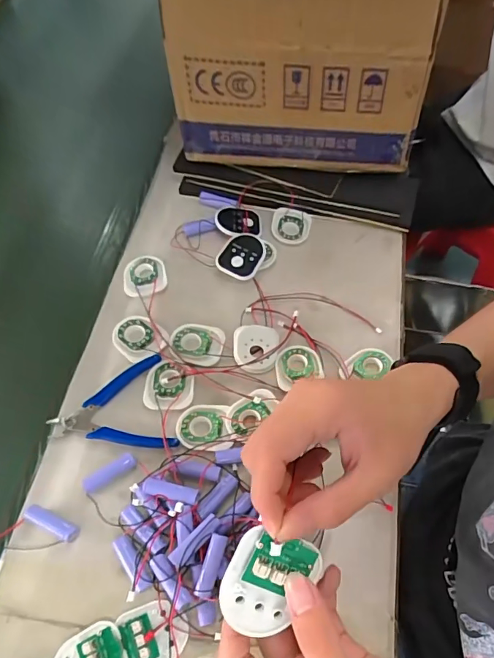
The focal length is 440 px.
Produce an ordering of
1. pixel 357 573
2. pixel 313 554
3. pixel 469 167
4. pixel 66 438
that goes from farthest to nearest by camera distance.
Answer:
pixel 469 167 > pixel 66 438 > pixel 357 573 > pixel 313 554

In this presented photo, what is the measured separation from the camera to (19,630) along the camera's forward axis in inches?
13.59

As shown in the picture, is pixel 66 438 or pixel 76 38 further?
pixel 76 38

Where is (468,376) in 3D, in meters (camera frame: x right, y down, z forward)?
(0.149, 0.032, 0.281)

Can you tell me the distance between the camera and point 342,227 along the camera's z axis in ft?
1.953

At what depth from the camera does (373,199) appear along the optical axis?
23.03 inches

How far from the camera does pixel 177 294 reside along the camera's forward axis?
0.543m

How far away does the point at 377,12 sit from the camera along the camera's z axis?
0.464 m

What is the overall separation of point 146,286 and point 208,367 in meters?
0.133

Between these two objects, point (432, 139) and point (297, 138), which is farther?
point (432, 139)

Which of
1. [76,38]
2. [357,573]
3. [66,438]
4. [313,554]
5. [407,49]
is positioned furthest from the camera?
[76,38]

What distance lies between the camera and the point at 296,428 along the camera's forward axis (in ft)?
0.721

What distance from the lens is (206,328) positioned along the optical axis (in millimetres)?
504

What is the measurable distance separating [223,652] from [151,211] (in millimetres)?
528

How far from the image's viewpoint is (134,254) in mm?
574

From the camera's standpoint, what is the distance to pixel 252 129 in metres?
0.566

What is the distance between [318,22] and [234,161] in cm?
17.6

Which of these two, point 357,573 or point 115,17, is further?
point 115,17

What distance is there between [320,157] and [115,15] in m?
0.600

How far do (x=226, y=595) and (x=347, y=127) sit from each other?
0.515 meters

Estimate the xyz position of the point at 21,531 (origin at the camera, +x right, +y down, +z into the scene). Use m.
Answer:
(-0.200, 0.183, 0.396)

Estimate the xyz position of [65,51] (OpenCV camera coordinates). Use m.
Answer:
(-0.406, -0.620, 1.209)

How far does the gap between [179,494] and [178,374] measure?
0.133 m
